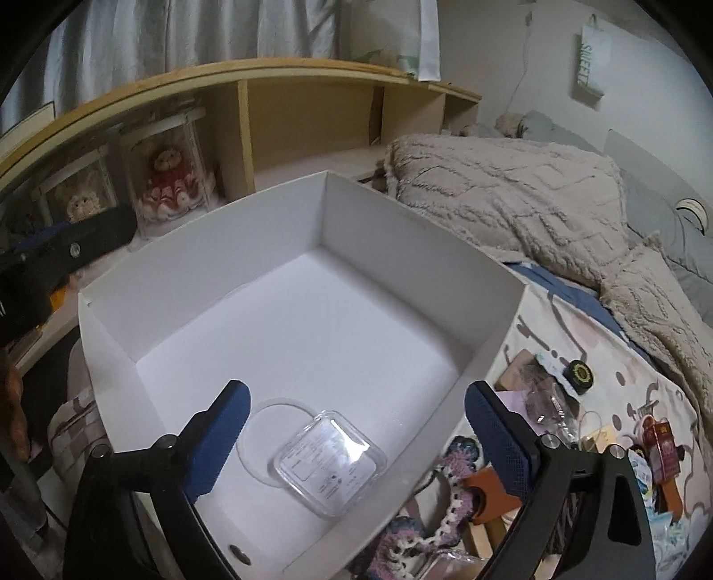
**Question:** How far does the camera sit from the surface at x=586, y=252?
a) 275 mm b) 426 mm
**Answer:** b

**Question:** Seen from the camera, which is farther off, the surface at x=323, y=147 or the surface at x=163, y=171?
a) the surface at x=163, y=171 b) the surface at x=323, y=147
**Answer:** b

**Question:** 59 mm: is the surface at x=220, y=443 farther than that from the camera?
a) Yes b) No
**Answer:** a

